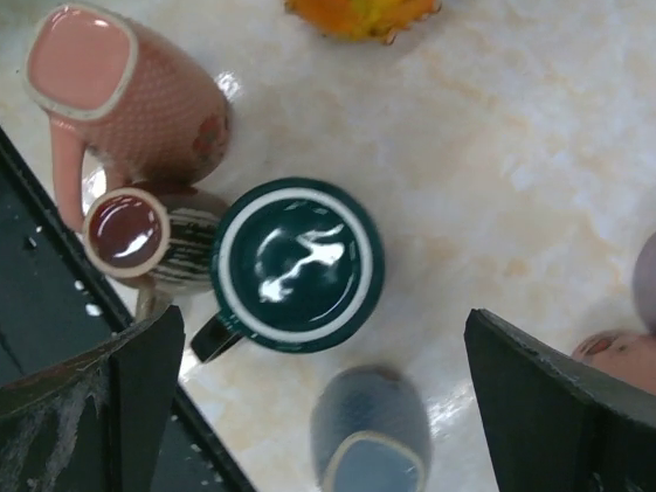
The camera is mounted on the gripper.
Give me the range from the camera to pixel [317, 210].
~22.7 centimeters
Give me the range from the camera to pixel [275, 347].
~22.9 centimeters
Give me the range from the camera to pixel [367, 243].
~22.6 centimeters
